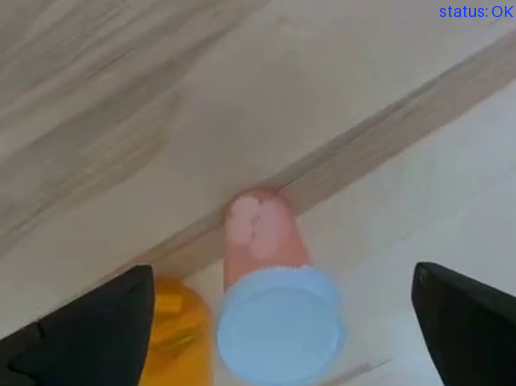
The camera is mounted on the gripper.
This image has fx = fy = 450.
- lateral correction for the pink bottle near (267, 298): 5 mm to the left
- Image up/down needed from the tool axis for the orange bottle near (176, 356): Down
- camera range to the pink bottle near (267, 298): 91 mm
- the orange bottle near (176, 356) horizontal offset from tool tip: 30 mm to the left
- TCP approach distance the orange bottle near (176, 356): 13 mm
